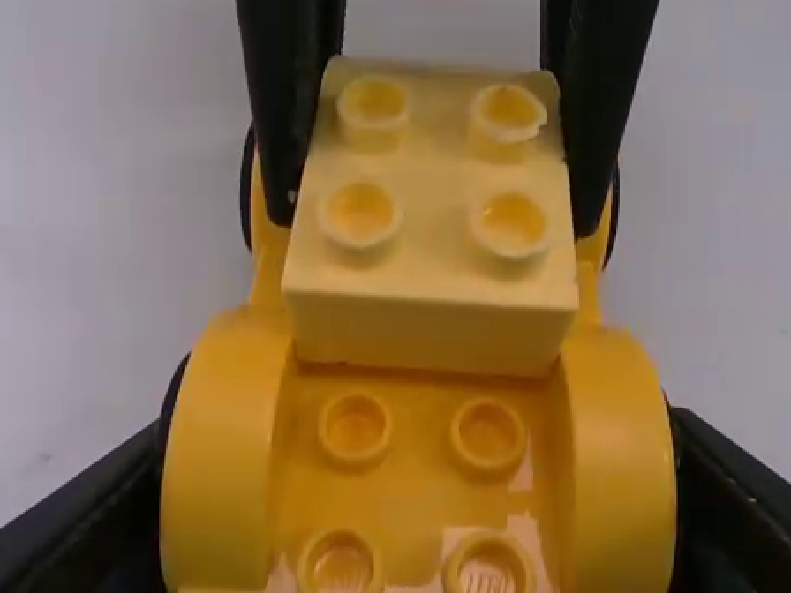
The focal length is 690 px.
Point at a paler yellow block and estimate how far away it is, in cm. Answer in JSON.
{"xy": [435, 235], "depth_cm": 8.0}
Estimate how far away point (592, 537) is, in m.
0.07
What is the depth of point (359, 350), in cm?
8.4
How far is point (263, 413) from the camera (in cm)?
7.6
